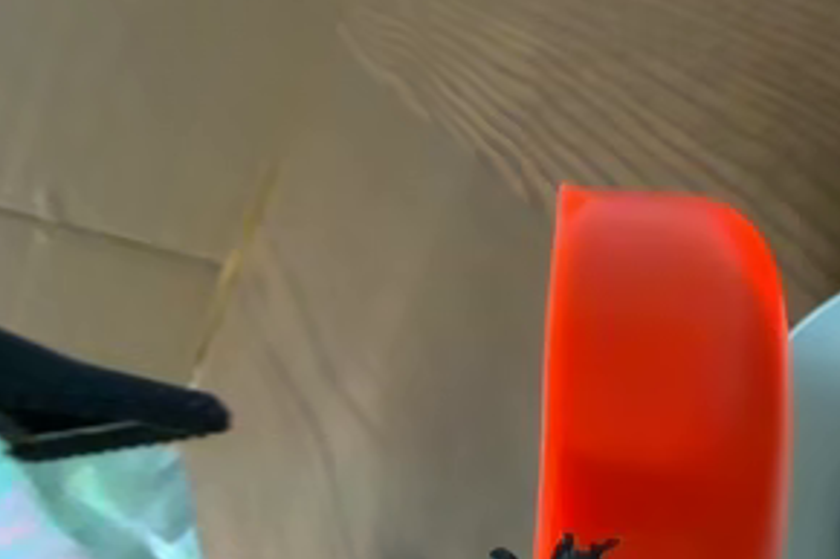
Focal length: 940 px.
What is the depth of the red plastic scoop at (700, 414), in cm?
11.8
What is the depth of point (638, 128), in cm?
44.4
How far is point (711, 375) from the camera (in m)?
0.113
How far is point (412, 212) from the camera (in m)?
0.627
